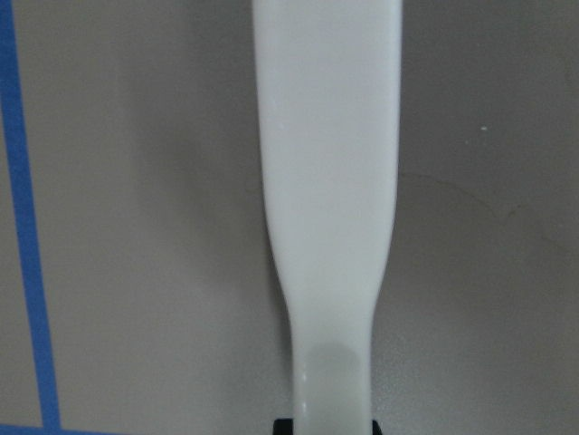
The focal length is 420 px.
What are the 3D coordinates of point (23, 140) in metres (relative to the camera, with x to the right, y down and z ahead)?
(-0.116, -0.033, 0.181)

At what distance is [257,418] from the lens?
0.207m

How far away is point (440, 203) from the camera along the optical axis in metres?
0.175

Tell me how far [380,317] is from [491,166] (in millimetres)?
80

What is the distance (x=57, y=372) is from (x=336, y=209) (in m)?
0.179

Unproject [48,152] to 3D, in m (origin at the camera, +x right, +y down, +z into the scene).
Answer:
(-0.105, -0.028, 0.182)

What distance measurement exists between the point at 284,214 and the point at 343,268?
0.074 ft

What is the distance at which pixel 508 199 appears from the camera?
17.3cm

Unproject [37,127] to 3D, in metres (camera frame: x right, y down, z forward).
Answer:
(-0.109, -0.038, 0.179)

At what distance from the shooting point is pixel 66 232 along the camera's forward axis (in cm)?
19.0

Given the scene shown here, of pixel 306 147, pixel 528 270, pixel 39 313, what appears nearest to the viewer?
pixel 306 147

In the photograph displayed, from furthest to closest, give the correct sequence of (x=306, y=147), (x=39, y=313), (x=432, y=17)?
(x=39, y=313), (x=432, y=17), (x=306, y=147)

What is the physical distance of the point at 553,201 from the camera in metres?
0.172

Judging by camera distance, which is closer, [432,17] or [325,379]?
[325,379]

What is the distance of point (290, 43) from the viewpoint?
0.354ft

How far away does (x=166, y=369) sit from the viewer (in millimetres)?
204

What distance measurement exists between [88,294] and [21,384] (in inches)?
2.63

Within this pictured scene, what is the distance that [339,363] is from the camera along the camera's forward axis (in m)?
0.121

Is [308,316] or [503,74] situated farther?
[503,74]

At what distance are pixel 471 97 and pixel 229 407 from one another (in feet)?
0.587

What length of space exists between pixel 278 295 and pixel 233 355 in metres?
0.038

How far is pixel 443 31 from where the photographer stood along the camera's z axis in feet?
0.523

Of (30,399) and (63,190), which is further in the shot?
(30,399)
